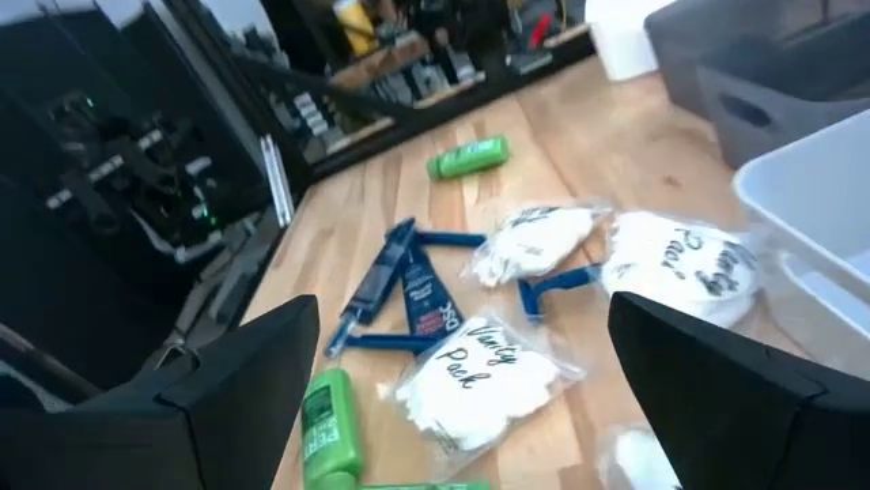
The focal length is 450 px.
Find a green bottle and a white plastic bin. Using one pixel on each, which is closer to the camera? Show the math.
Green bottle: pixel (331, 422), depth ≈ 27.5 cm
White plastic bin: pixel (802, 184), depth ≈ 21.3 cm
Comparison: 21.3 < 27.5
Closer to the camera: white plastic bin
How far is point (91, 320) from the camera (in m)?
2.39
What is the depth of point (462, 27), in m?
0.63
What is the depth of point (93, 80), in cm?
307.1
